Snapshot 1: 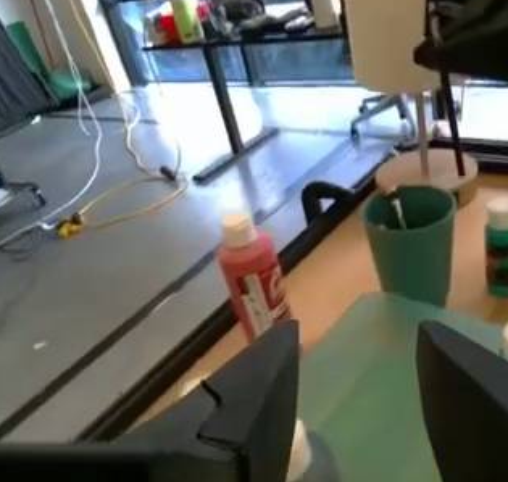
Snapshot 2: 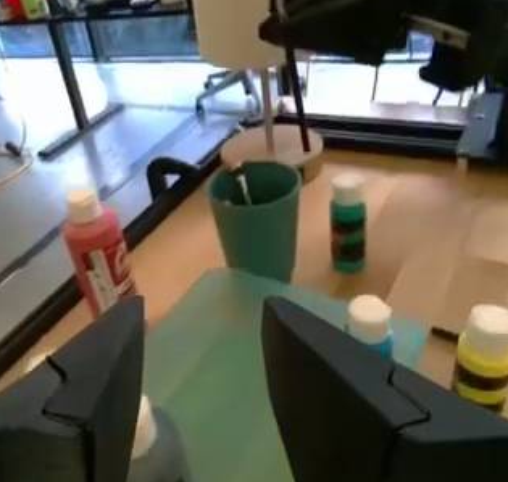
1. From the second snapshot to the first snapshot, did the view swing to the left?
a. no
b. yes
b. yes
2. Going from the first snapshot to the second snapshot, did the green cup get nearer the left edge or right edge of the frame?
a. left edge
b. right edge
a. left edge
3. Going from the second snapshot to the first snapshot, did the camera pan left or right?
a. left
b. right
a. left
